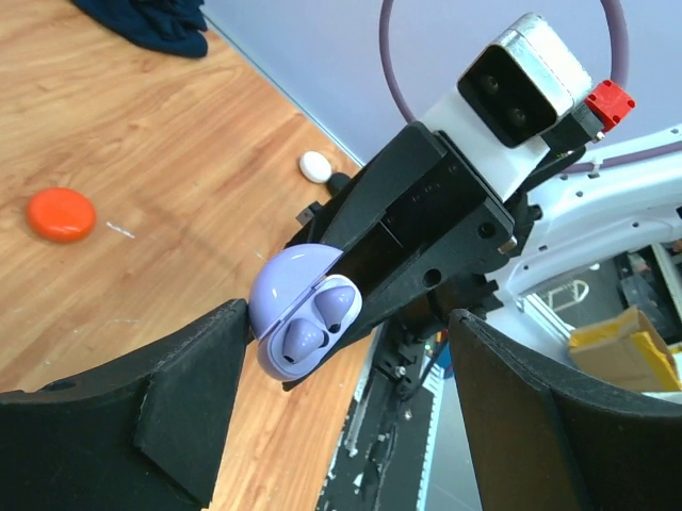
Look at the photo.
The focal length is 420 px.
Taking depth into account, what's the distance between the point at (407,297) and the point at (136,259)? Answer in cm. roughly 29.5 centimetres
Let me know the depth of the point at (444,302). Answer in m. roughly 0.490 metres
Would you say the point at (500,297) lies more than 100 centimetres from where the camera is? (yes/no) no
